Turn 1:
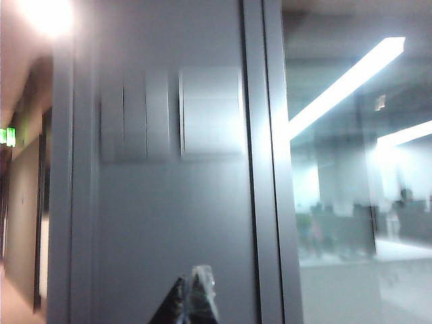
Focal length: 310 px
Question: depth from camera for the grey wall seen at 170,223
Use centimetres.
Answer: 42.8

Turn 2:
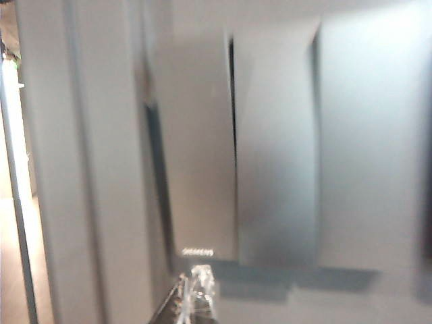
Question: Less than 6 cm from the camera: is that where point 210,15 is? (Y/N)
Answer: N.

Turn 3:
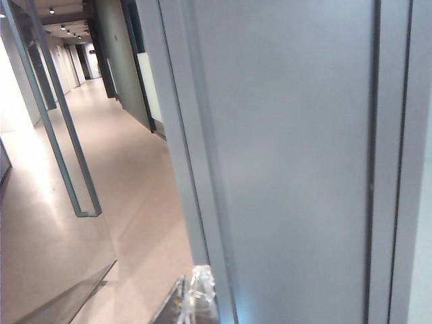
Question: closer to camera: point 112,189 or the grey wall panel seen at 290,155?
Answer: grey wall panel seen at 290,155

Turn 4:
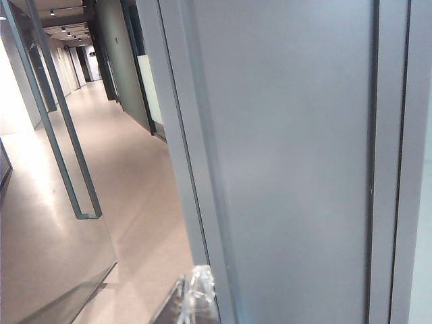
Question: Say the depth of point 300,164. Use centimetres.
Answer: 39.6

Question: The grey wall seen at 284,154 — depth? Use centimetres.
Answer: 39.7

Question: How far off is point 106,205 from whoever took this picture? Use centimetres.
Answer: 266.9

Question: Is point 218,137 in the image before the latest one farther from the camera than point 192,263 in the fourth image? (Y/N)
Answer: N.

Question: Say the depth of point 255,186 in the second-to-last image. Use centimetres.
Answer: 42.0

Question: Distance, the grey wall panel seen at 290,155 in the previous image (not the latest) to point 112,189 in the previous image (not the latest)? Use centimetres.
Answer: 277.5

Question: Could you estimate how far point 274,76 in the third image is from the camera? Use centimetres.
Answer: 36.3

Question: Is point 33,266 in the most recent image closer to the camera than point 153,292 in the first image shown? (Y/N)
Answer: N.

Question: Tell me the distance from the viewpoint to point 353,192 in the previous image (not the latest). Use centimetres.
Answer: 39.7

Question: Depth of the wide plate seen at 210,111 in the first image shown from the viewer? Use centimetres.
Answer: 46.6

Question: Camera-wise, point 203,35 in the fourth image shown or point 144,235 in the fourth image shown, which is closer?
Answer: point 203,35 in the fourth image shown

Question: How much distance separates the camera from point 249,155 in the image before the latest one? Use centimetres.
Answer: 40.5

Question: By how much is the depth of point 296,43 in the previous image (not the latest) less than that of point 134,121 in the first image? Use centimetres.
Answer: 10.3

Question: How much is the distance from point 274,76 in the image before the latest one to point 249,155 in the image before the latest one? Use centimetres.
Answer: 10.5

